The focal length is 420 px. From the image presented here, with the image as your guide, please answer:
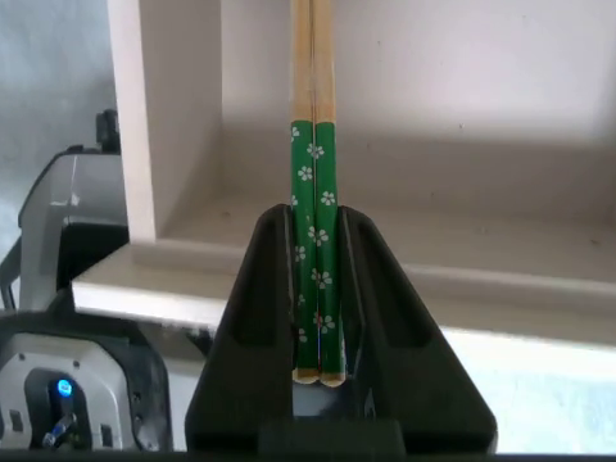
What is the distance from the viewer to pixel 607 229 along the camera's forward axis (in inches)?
13.15

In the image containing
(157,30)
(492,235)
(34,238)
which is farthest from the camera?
(34,238)

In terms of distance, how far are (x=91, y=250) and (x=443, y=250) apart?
516 mm

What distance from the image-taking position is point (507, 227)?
0.331 metres

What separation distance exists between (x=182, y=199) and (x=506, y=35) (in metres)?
0.261

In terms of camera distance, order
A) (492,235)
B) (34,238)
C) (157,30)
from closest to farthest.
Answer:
(157,30)
(492,235)
(34,238)

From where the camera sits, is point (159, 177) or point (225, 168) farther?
point (225, 168)

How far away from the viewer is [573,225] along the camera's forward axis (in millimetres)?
345

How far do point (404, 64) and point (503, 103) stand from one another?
0.266 feet

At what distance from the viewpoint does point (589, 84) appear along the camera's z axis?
12.59 inches

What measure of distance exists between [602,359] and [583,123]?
202 millimetres

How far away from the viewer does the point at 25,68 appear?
687mm

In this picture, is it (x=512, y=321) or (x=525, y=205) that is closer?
(x=512, y=321)

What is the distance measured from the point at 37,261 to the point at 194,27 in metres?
0.490

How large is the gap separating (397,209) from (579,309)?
0.159 meters

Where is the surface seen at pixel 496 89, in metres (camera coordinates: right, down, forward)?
(0.142, -0.108, 0.328)

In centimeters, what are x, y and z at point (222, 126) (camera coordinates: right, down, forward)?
(-7.3, -8.9, 35.5)

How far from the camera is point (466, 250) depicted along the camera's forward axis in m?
0.274

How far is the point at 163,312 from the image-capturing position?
228 mm

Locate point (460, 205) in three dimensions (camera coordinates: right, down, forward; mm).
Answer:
(127, -21, 362)

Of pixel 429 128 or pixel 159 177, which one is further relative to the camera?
pixel 429 128

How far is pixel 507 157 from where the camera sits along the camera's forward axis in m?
0.345

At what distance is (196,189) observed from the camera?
12.01 inches
